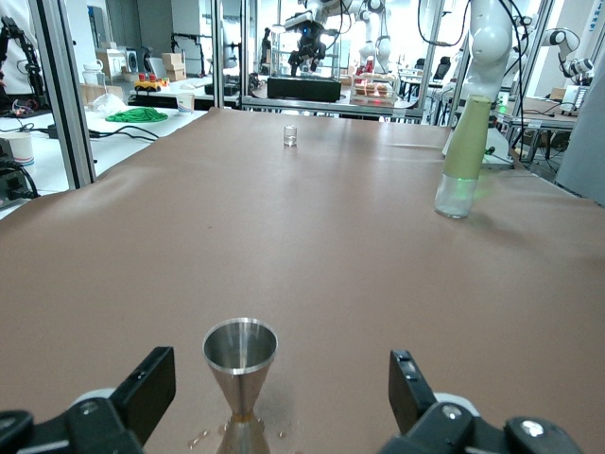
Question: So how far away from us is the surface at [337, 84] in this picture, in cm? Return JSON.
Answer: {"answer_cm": 236.5}

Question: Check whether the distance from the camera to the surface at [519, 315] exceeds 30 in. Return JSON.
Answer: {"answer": false}

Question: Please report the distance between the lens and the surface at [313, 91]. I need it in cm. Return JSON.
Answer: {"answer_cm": 238.0}

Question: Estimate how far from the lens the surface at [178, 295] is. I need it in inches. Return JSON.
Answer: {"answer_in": 18.2}

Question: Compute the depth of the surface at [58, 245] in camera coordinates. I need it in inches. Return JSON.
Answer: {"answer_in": 21.4}

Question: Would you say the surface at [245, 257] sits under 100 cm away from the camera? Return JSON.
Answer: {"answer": true}

